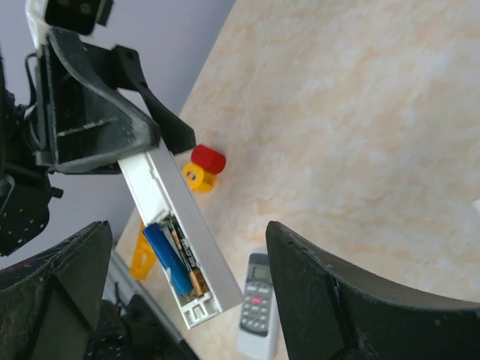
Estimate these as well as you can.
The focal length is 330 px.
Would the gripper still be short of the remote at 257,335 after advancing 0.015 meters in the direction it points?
yes
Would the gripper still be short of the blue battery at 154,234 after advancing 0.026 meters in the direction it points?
no
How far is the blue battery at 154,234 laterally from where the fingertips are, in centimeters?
1.9 centimeters left
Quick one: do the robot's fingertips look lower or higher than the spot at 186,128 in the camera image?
lower
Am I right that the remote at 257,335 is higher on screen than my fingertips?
no
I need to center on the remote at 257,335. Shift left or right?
right
